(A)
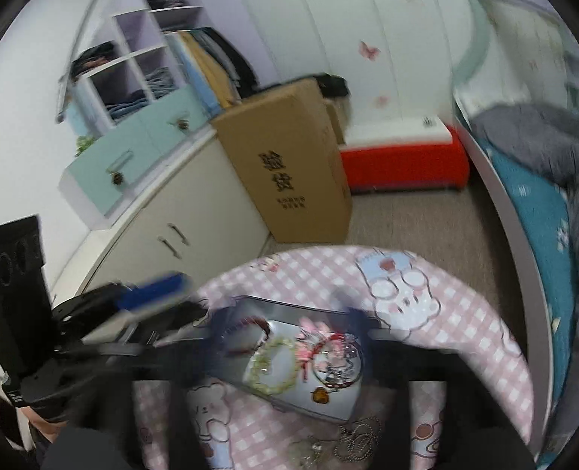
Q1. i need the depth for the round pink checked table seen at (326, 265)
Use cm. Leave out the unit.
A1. 31.4

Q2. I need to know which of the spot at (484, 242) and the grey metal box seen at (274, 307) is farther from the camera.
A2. spot at (484, 242)

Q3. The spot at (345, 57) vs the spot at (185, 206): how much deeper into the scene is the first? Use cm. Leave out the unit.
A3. 21.0

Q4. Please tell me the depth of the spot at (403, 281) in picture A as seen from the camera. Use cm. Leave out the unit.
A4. 24.8

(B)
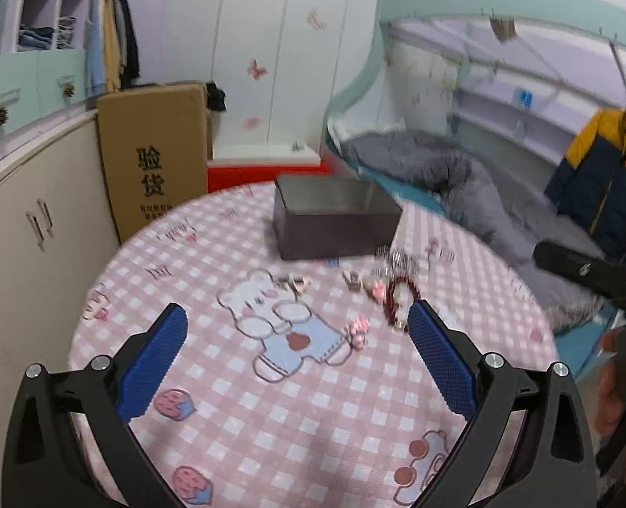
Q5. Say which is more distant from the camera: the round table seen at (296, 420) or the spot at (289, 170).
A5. spot at (289, 170)

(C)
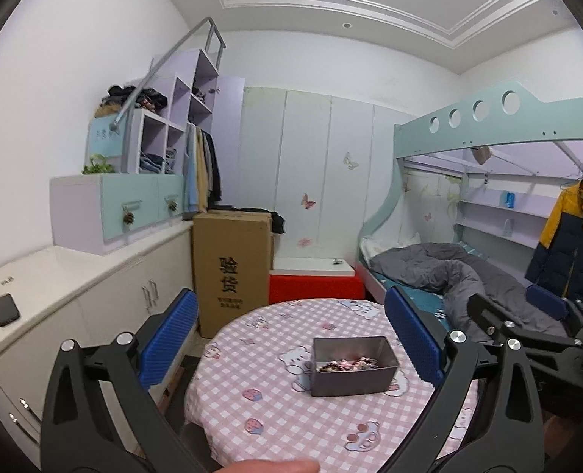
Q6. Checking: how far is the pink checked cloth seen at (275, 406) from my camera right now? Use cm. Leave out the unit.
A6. 30.2

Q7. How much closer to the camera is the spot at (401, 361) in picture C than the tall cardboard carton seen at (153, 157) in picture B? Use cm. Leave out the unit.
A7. 50.2

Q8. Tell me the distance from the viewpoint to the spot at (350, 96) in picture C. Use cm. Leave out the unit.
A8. 177.5

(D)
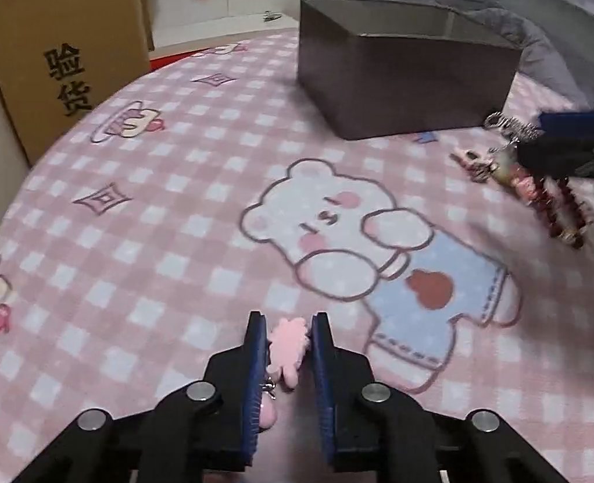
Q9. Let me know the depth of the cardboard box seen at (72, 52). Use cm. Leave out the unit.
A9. 71.4

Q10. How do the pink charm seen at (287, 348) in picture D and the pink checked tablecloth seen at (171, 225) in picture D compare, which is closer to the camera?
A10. pink charm

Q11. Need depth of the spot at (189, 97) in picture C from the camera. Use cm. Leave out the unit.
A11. 119.4

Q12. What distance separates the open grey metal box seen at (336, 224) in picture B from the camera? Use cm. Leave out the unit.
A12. 30.0

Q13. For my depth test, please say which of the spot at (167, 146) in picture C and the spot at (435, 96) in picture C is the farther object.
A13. spot at (435, 96) in picture C

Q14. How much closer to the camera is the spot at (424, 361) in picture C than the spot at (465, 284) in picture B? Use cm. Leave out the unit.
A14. 25.4

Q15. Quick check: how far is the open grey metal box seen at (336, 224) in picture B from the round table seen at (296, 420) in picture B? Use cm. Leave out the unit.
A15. 20.2

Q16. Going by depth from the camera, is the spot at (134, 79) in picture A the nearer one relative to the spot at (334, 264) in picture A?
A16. no

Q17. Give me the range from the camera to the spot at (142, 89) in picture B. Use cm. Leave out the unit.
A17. 78.4

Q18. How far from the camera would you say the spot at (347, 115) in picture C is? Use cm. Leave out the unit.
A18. 180.4

